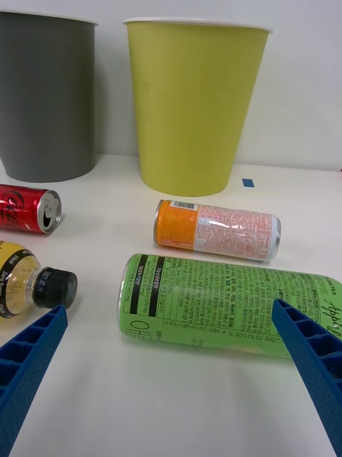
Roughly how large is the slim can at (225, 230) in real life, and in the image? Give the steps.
Physical size: about 13.2 cm
Edges: (154, 220), (279, 239)
Size in the image = sqrt((279 - 154)^2 + (239 - 220)^2) = 126 px
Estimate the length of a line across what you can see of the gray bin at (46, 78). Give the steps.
Physical size: about 22.4 cm
Edges: (45, 181), (48, 16)
Size in the image = sqrt((48 - 45)^2 + (181 - 16)^2) = 165 px
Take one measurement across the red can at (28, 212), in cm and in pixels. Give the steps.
Physical size: about 5.1 cm
Edges: (26, 231), (32, 187)
Size in the image = sqrt((32 - 26)^2 + (231 - 187)^2) = 44 px
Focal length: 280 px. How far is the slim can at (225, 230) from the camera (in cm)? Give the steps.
Depth = focal length * physical size / size in the image = 280 * 13.2 / 126 = 29.3 cm
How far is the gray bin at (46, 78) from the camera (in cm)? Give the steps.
Depth = focal length * physical size / size in the image = 280 * 22.4 / 165 = 38.0 cm
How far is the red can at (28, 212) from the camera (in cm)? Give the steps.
Depth = focal length * physical size / size in the image = 280 * 5.1 / 44 = 32.5 cm
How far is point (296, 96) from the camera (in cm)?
52.0
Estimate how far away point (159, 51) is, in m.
0.34
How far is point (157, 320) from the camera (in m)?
0.19
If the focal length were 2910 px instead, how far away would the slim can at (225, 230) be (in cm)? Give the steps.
Depth = focal length * physical size / size in the image = 2910 * 13.2 / 126 = 304.9 cm
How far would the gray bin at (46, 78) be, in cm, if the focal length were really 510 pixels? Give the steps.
Depth = focal length * physical size / size in the image = 510 * 22.4 / 165 = 69.2 cm
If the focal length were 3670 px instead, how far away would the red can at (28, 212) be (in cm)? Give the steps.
Depth = focal length * physical size / size in the image = 3670 * 5.1 / 44 = 425.4 cm
